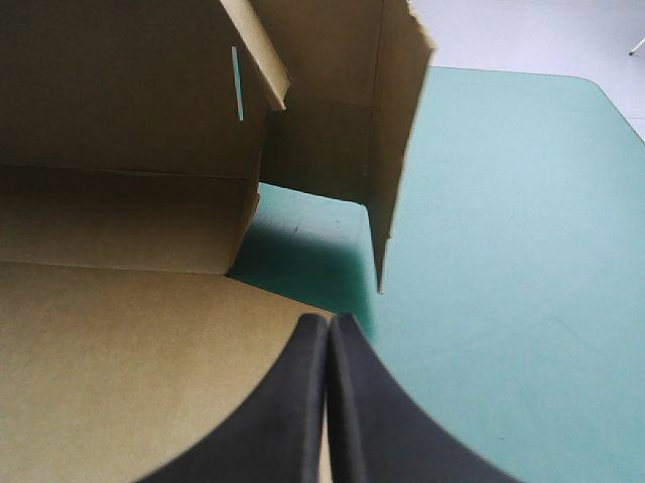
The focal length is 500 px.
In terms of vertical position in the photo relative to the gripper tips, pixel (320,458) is further down.
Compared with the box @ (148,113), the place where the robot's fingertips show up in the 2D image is lower.
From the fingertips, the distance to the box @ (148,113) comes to 30.9 centimeters.
